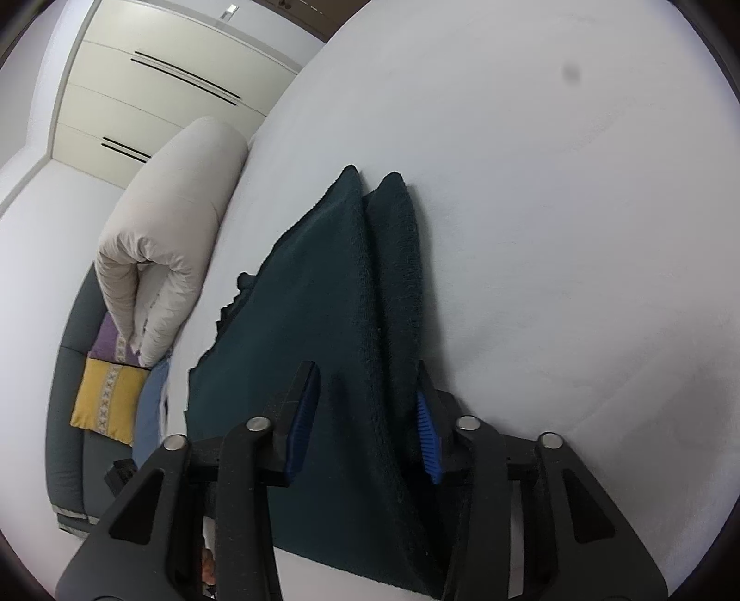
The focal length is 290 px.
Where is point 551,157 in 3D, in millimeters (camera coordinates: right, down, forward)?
(93, -73, 105)

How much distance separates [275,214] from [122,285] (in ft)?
2.382

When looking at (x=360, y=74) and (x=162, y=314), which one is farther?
(x=162, y=314)

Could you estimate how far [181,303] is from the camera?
0.686m

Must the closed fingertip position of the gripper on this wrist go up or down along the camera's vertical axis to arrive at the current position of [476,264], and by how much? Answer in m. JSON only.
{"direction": "up", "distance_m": 0.056}

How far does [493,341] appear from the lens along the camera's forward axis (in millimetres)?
113

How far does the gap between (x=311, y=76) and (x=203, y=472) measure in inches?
36.86

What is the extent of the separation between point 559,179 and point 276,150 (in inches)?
22.62

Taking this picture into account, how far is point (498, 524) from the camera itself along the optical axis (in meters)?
0.043

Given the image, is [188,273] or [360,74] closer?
[360,74]

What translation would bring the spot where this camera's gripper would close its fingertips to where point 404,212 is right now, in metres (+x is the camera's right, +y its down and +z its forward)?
(0.022, -0.088, 0.026)

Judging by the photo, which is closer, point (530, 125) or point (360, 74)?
point (530, 125)

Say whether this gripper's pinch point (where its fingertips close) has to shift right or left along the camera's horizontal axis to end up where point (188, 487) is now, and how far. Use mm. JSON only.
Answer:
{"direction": "left", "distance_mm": 48}

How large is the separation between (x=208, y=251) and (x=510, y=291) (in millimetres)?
738

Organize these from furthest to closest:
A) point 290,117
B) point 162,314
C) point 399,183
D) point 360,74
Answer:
point 162,314
point 290,117
point 360,74
point 399,183

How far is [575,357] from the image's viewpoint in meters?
0.084

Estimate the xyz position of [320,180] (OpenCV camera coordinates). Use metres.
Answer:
(-0.048, -0.139, 0.296)

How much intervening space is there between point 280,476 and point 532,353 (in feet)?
0.323

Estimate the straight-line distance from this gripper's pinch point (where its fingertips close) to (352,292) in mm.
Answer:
51

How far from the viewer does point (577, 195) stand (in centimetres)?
9.3

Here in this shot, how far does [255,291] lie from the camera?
28.9 cm

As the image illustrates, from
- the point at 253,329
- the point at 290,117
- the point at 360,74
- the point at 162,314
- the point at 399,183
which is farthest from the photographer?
the point at 162,314

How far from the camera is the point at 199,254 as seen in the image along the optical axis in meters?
0.619

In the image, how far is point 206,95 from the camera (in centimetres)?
145.3

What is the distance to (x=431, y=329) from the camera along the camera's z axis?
0.454 feet

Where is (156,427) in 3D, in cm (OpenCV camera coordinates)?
(-80.4, 47.8, 82.4)

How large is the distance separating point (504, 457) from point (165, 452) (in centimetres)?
9.6
